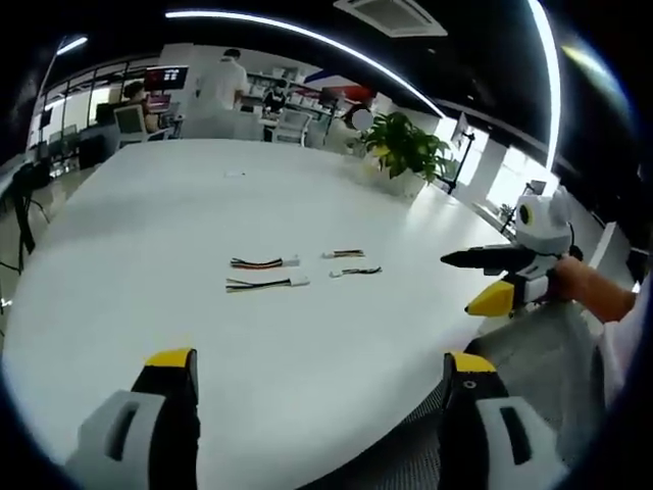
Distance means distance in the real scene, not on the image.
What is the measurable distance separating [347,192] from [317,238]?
320mm

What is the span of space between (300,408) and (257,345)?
7.0 cm

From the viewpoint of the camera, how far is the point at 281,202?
0.433 meters

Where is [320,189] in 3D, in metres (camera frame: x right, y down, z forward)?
(-0.010, -0.178, 0.576)

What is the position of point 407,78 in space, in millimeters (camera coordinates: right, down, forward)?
(1893, -3995, 3388)

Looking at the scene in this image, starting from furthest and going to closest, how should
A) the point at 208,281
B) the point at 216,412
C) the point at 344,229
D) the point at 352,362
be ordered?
the point at 344,229 > the point at 208,281 > the point at 352,362 > the point at 216,412

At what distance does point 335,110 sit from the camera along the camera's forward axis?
3589 millimetres

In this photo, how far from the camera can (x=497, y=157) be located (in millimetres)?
3358

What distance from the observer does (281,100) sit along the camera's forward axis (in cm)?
340.8

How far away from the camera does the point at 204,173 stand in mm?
470

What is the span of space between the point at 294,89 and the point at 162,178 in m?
5.270

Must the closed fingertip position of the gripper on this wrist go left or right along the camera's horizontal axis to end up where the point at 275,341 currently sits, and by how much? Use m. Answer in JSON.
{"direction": "left", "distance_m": 0.043}

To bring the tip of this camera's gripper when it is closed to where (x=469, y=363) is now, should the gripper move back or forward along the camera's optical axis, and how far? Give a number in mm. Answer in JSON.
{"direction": "back", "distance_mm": 44}

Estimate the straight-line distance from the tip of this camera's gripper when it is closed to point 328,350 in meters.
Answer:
0.084

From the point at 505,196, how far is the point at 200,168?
17.309 feet

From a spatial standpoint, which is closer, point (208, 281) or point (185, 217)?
point (208, 281)

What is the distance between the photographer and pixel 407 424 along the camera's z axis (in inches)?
5.62

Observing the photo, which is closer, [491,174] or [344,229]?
[344,229]

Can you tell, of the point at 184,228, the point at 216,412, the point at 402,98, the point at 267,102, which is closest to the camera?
the point at 216,412

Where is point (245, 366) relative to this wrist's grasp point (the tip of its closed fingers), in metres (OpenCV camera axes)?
(-0.065, 0.046, 0.033)

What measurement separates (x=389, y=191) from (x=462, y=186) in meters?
4.730

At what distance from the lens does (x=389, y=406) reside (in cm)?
15.7

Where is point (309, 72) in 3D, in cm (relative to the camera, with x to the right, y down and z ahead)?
(-36.2, -445.7, 390.5)

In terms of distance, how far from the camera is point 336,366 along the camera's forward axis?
7.21 inches

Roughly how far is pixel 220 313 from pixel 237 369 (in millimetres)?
61

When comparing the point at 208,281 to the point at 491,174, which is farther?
the point at 491,174

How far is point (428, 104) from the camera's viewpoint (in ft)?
13.483
